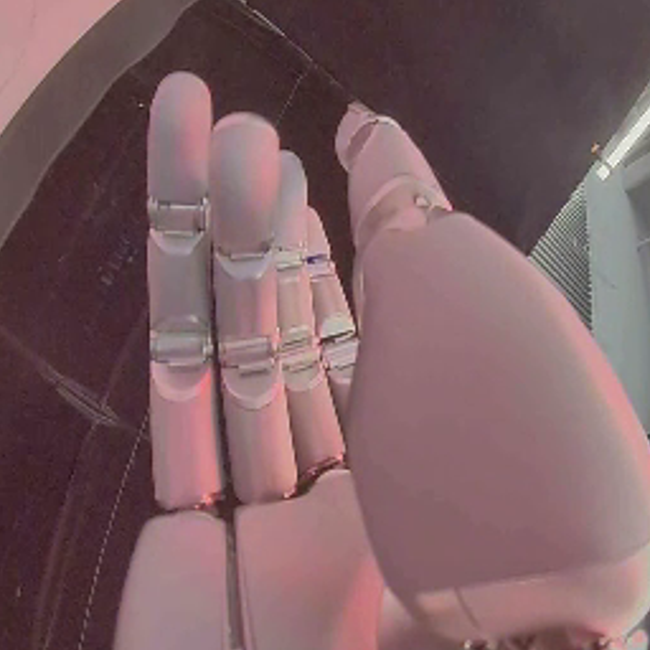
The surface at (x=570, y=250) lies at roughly 141 centimeters from the camera.
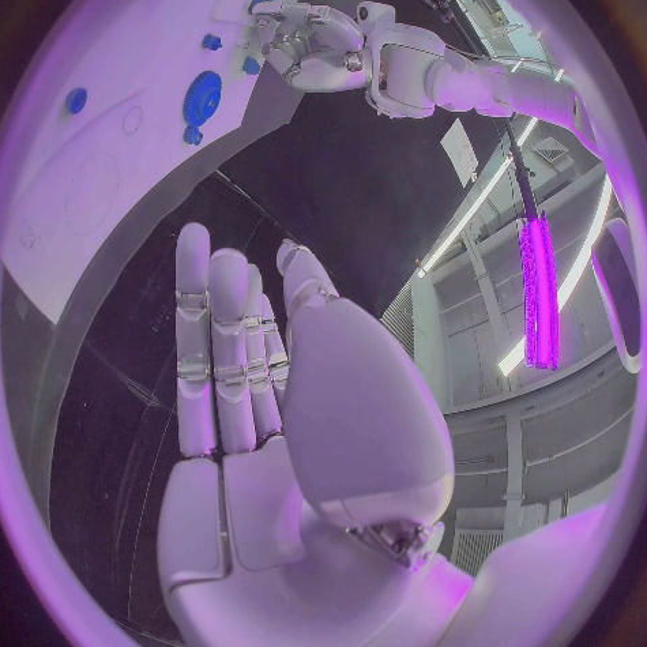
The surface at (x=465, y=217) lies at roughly 175 centimeters from the camera.
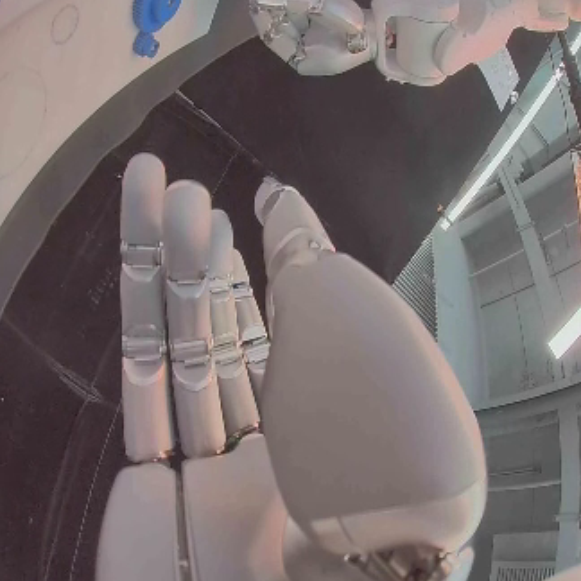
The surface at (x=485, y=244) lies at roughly 238 centimeters from the camera.
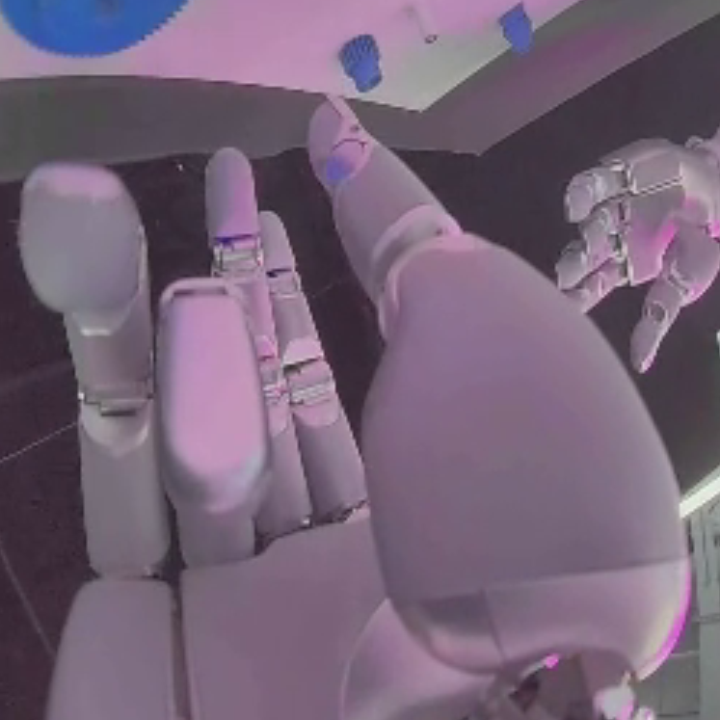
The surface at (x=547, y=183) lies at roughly 84 centimeters from the camera.
